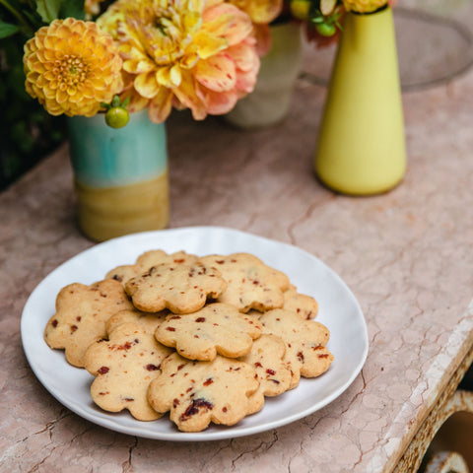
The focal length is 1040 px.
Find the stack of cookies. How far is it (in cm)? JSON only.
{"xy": [190, 337], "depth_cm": 63.0}
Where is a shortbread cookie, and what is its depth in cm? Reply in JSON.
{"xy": [203, 391], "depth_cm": 61.4}
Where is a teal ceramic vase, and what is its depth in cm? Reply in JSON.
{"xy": [119, 175], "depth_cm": 77.0}
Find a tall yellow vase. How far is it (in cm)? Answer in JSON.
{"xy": [364, 110], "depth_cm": 82.3}
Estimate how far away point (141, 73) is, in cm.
71.6
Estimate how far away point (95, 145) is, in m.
0.757
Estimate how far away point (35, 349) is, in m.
0.669
